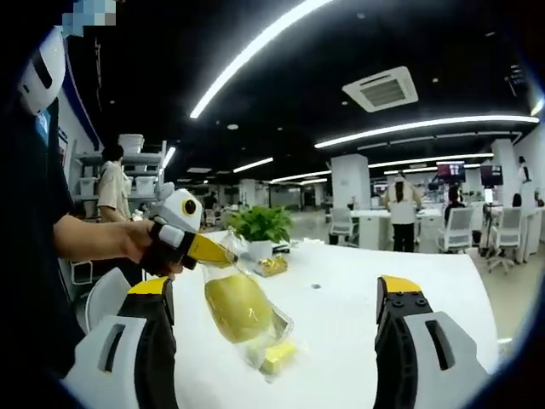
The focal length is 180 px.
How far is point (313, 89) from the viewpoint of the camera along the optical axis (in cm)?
215.2

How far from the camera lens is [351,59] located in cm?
142.2

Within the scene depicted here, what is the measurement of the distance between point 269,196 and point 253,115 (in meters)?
2.903

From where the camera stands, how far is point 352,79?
1.808 m

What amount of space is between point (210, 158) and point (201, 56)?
381.8 centimetres

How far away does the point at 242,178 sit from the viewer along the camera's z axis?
5.640 meters

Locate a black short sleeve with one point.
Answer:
[30,213]

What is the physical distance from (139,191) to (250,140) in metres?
2.781

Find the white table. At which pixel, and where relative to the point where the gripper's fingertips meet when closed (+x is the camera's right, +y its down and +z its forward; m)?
(358, 316), offset (0.233, 0.281, 0.278)

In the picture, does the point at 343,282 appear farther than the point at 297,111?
No

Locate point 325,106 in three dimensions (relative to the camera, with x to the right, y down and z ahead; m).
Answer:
(0.850, -1.566, 2.610)

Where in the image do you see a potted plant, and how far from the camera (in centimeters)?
(259,228), 94.1 centimeters

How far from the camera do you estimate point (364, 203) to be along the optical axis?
5043 millimetres

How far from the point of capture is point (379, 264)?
75.9cm

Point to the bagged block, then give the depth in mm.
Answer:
(241, 313), 130 mm

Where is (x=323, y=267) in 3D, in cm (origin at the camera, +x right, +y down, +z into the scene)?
(24.4, 33.3, 83.6)

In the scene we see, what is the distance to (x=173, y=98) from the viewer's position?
2.130m

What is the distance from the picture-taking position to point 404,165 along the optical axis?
4.799m

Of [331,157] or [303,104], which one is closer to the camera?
[303,104]

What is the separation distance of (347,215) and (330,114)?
1898 millimetres

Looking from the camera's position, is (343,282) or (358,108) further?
(358,108)
